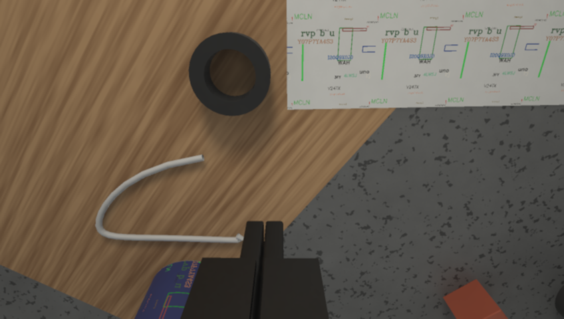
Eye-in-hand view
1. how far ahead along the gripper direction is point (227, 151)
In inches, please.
4.3 in.
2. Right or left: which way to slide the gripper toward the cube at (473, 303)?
Right.
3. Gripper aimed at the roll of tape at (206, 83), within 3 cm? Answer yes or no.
No.
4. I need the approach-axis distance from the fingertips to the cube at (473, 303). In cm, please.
10.0 cm.
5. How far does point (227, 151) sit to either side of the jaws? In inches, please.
Left 1.3 in.
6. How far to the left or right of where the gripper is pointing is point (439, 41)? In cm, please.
Right 11.1 cm.
